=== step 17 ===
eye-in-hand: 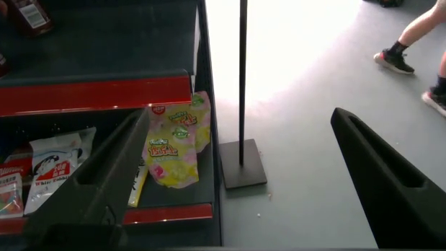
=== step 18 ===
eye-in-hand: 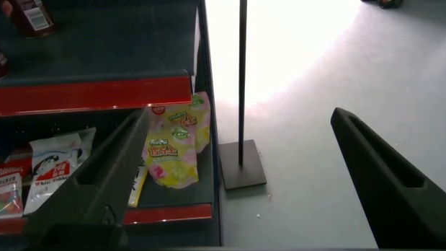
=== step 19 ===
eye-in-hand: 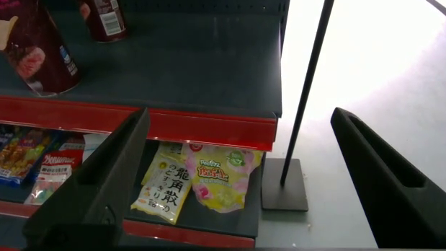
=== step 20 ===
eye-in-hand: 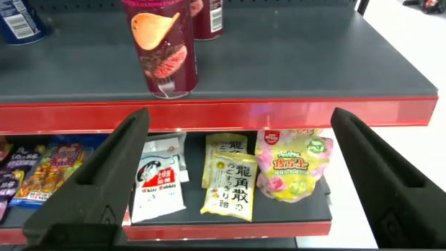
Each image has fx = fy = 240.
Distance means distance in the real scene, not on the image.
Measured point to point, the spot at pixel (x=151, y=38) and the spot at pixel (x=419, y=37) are 2.79 m apart.
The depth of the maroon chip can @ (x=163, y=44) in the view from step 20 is 0.23 m.
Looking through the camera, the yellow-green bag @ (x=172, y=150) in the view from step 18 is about 0.59 m away.
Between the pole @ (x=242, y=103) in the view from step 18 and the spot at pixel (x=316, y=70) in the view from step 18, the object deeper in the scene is the spot at pixel (x=316, y=70) in the view from step 18.
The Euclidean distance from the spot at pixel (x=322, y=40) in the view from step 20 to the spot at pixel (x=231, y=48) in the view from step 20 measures 0.15 m.
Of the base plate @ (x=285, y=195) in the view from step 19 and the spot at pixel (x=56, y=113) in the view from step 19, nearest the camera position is the spot at pixel (x=56, y=113) in the view from step 19.
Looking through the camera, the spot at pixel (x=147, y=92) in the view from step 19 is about 0.30 m away.
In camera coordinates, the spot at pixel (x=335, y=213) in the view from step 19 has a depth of 1.17 m.
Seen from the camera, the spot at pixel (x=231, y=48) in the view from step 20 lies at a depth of 0.37 m.
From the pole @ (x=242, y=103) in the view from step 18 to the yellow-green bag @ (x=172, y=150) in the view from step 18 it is 0.47 m.
